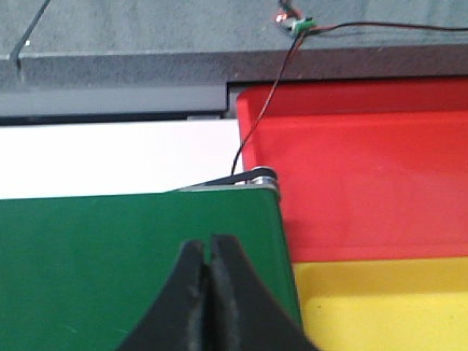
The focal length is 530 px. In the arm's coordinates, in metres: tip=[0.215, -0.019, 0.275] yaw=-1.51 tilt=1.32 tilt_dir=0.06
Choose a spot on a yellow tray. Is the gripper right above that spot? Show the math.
Yellow tray: at (434, 331)
Where the gripper would land: below the picture
Offset right in the picture ~ 0.158 m
Offset up in the picture ~ 0.160 m
Picture right, in the arm's axes = (cos(yaw), sin(yaw)) = (cos(-1.51), sin(-1.51)) = (0.061, -0.998)
Picture up, in the arm's axes = (-sin(yaw), cos(yaw)) = (0.998, 0.061)
Move = offset right * picture right + offset up * picture up = 0.158 * (0.061, -0.998) + 0.160 * (0.998, 0.061) = (0.169, -0.148) m
Goal = tip + move = (0.215, -0.019) + (0.169, -0.148) = (0.384, -0.167) m
Distance to move = sqrt(0.169**2 + (-0.148)**2) = 0.225 m
Lined up (within 0.02 m)? 0.225 >= 0.02, so no
